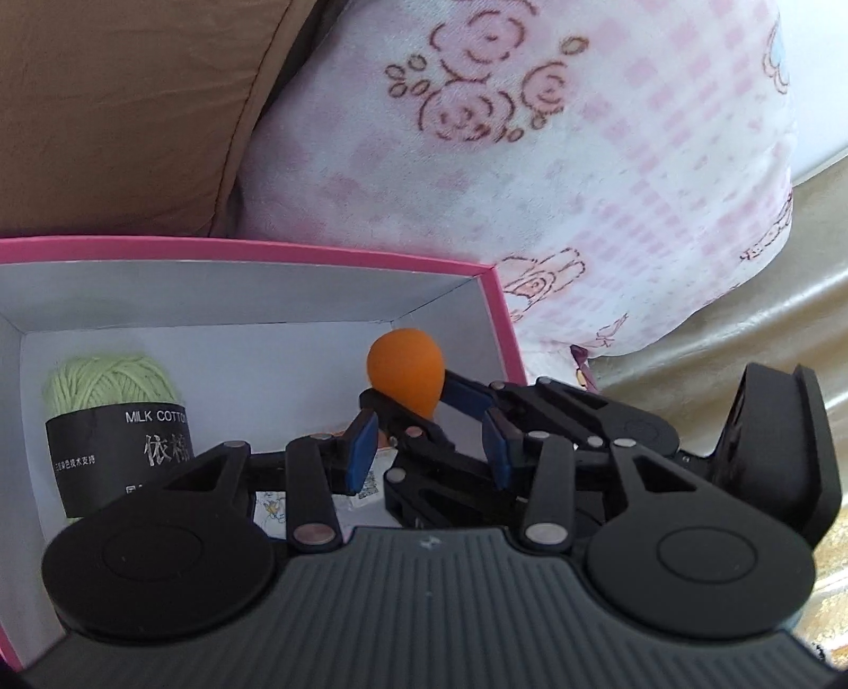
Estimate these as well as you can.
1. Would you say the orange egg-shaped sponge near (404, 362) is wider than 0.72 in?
yes
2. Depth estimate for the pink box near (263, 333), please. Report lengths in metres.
0.245 m
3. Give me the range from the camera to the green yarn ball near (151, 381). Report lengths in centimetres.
14.2 cm
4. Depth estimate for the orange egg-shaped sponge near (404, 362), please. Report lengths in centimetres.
18.9 cm
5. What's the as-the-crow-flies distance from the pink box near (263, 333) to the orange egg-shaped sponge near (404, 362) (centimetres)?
11.2 cm
